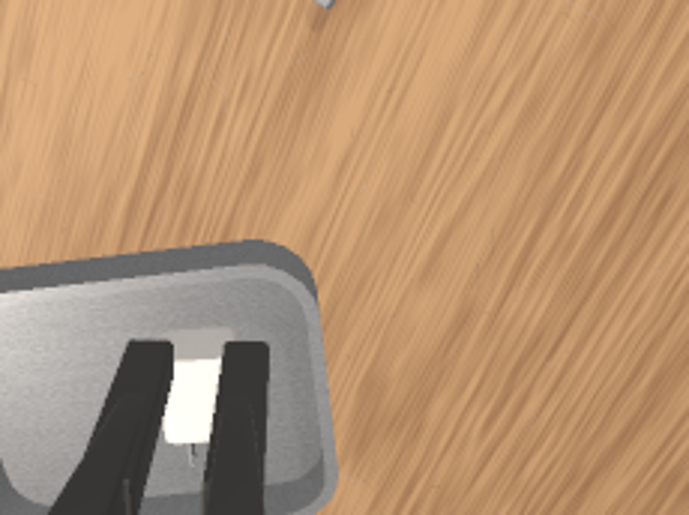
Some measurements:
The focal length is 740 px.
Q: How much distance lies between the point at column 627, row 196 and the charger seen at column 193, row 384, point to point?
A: I get 6 in.
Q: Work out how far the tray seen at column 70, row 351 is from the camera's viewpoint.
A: It's roughly 10 in from the lens.
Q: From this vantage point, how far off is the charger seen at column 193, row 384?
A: Estimated at 9 in.
